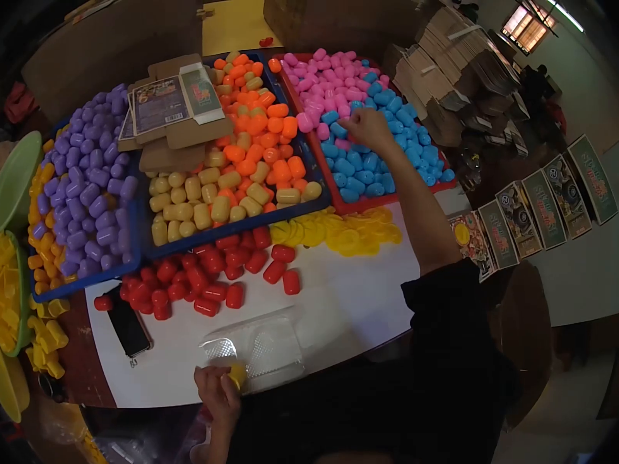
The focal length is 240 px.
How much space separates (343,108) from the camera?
1.771 ft

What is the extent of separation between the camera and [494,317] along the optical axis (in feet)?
1.622

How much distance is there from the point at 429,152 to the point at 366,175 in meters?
0.194

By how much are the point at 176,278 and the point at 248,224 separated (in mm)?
171

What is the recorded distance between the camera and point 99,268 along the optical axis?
321 mm

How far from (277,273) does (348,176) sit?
0.247 metres

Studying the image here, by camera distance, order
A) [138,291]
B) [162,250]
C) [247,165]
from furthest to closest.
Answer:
1. [247,165]
2. [162,250]
3. [138,291]

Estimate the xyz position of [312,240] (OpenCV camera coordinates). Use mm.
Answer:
(6, 16, 478)

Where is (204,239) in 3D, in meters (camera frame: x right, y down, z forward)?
(-0.179, 0.012, 0.381)

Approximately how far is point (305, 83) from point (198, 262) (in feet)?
1.810

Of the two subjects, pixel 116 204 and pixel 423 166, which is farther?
pixel 423 166

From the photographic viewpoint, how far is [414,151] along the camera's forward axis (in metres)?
0.492

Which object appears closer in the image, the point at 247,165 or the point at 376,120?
the point at 376,120

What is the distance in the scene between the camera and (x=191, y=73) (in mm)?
433

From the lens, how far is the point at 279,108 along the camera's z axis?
47.7 cm

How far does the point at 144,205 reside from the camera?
0.381m

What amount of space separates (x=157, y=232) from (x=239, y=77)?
1.556ft

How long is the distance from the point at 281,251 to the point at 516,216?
557 millimetres

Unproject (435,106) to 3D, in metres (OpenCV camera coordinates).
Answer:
(0.334, -0.329, 0.500)

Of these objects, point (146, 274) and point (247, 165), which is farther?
point (247, 165)

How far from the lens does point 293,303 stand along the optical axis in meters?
0.443

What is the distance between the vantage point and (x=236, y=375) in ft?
1.131

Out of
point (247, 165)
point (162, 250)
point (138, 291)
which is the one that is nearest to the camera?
point (138, 291)
